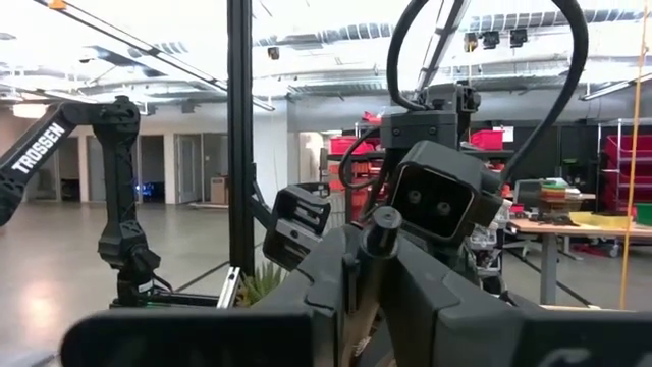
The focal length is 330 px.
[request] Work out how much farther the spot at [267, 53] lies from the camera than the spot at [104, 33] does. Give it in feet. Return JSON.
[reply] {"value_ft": 2.5}
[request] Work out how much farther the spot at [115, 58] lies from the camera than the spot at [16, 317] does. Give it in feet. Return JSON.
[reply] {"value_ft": 6.5}
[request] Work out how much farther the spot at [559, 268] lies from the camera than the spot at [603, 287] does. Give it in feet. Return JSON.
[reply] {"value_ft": 1.9}
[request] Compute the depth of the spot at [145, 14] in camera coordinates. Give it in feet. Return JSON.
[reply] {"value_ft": 11.7}
